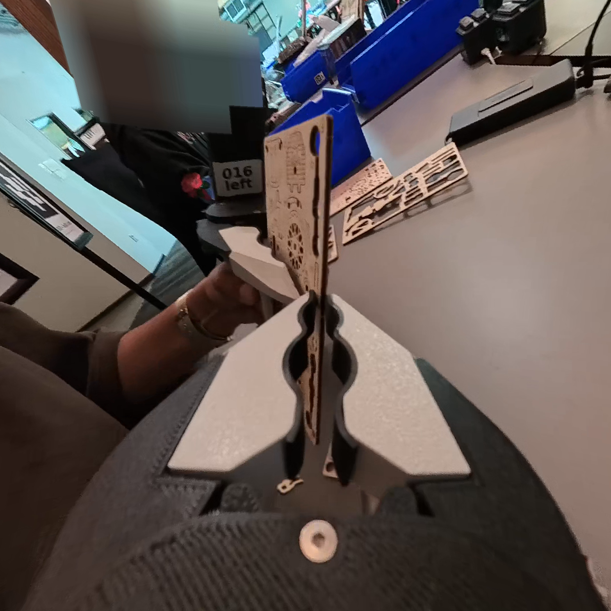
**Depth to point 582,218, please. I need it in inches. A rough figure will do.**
about 9 inches

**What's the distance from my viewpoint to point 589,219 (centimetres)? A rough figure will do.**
about 24 centimetres

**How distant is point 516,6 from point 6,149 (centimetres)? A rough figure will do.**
about 458 centimetres

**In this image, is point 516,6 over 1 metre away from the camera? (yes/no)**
no

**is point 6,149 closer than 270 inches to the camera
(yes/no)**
yes

